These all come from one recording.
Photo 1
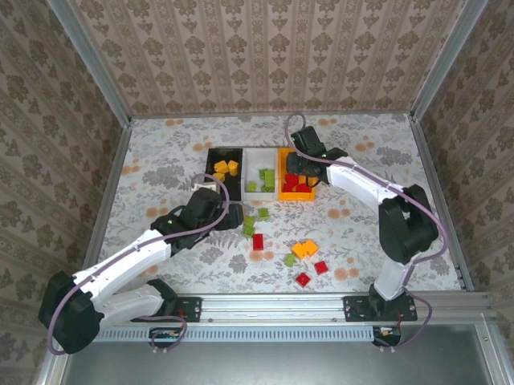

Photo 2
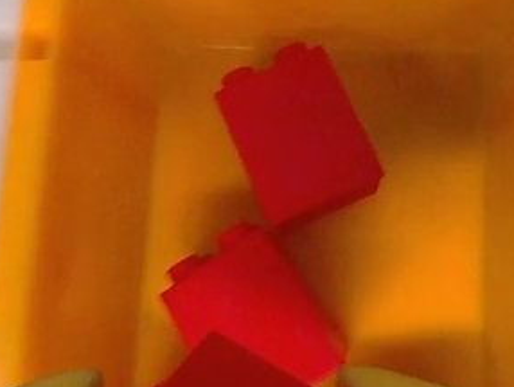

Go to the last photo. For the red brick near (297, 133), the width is thirty-one millimetres.
